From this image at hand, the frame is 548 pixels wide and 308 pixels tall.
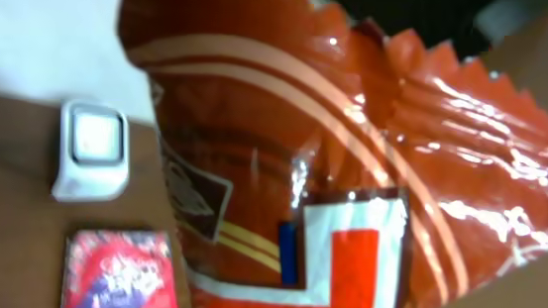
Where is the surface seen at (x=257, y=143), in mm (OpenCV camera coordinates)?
(-3, -2, 63)

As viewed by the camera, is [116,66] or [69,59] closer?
[69,59]

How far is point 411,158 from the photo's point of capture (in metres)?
0.07

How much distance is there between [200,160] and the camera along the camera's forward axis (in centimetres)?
6.7

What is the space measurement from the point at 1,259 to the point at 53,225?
64 millimetres

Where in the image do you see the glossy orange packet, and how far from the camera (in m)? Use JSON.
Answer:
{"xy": [342, 171], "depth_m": 0.064}

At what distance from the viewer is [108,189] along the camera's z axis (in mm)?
480

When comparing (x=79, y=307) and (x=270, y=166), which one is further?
(x=79, y=307)

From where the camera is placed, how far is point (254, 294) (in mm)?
65

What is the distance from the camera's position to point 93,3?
39.6 cm

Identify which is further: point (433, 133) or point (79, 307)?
point (79, 307)

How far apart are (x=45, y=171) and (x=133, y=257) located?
0.594 ft

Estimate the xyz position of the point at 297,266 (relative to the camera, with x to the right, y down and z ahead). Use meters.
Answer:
(0.005, 0.023, 0.065)

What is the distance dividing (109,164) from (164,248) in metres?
0.14

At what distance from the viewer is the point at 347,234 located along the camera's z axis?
2.54 inches

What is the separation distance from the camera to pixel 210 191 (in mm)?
67

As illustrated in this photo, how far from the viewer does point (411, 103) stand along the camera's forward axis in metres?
0.07

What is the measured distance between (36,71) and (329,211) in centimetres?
53.7
